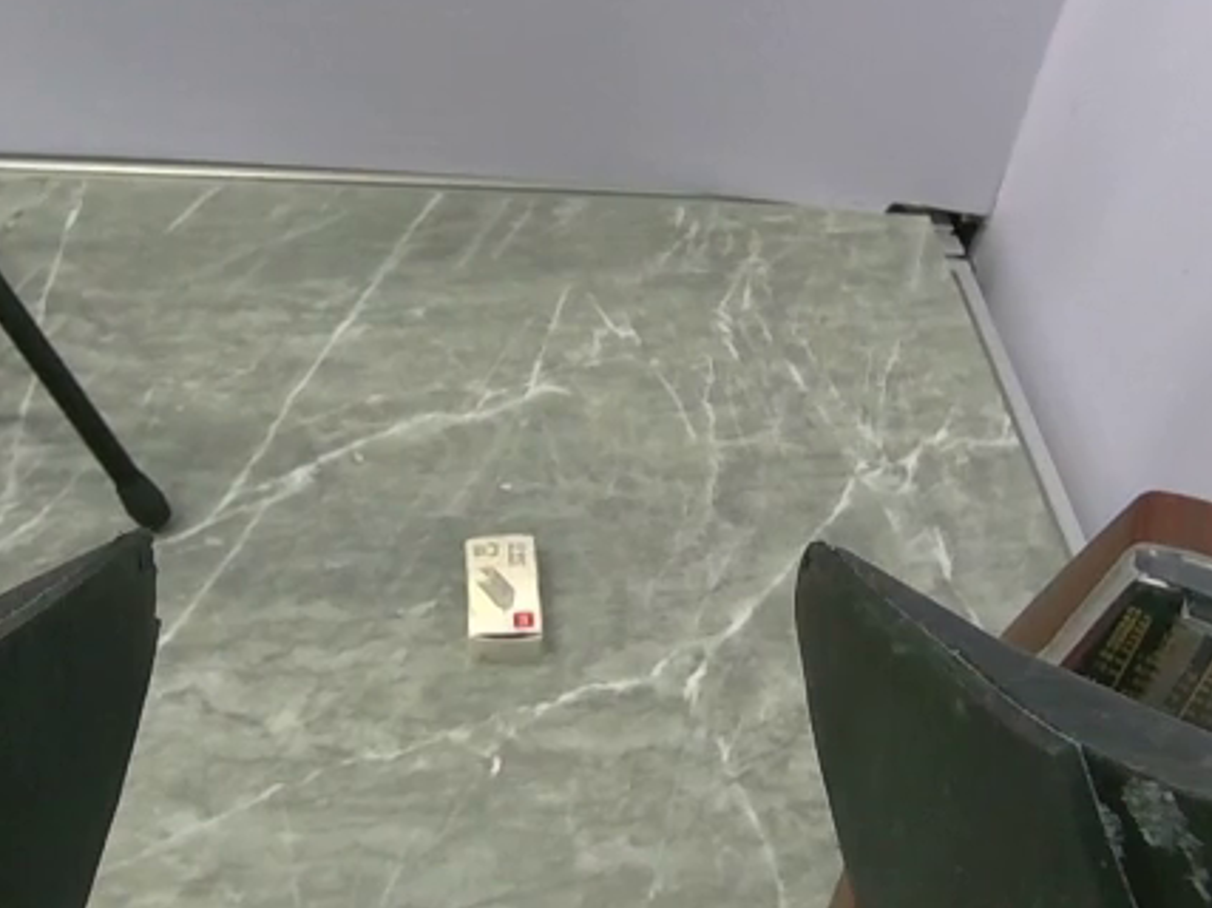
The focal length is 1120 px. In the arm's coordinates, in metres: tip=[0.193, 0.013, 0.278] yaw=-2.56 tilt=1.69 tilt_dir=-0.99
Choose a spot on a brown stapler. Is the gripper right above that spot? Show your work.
Brown stapler: pixel (1168, 659)
Spot straight below the gripper: below the picture
Error right in the picture ≈ 0.160 m
Error up in the picture ≈ 0.060 m
Picture right, in the arm's axes = (cos(yaw), sin(yaw)) = (cos(-2.56), sin(-2.56)) = (-0.836, -0.549)
Picture up, in the arm's axes = (-sin(yaw), cos(yaw)) = (0.549, -0.836)
Move = error right × picture right + error up × picture up = 0.160 × (-0.836, -0.549) + 0.060 × (0.549, -0.836) = (-0.101, -0.138) m
Target = tip + move = (0.193, 0.013) + (-0.101, -0.138) = (0.092, -0.125) m
Distance to move = √((-0.101)² + (-0.138)²) = 0.171 m
Lined up (within 0.02 m)? 0.171 ≥ 0.02, so no
